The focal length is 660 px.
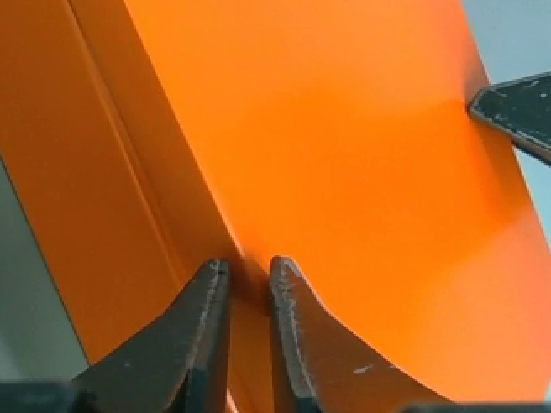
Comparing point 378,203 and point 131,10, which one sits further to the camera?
point 378,203

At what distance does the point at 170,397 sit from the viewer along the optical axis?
7.2 cm

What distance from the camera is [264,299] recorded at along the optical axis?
141mm

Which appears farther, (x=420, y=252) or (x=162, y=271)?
(x=420, y=252)

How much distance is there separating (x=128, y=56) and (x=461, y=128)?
157 mm

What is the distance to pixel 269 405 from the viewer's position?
5.61 inches

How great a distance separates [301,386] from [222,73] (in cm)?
8.6

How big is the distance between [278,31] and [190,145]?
50mm

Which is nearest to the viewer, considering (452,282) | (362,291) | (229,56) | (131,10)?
(131,10)

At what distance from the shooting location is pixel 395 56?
0.218 m

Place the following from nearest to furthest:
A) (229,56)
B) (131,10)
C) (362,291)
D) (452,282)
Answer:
1. (131,10)
2. (229,56)
3. (362,291)
4. (452,282)

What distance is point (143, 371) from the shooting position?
8.4 centimetres

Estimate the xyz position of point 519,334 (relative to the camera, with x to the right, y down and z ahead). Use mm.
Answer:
(93, 49, 255)

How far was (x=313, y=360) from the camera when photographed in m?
0.088

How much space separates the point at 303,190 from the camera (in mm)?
162

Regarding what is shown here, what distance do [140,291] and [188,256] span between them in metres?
0.018

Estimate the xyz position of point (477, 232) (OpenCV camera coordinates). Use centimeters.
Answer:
(7.3, 0.9, 24.1)

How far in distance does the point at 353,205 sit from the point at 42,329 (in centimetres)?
9.1

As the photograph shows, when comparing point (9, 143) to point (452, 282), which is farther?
point (452, 282)

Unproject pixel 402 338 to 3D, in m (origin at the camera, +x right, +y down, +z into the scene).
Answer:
(0.035, 0.037, 0.186)

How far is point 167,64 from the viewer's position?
0.434 feet

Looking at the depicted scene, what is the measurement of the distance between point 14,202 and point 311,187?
82mm

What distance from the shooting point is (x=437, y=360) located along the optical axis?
0.655ft
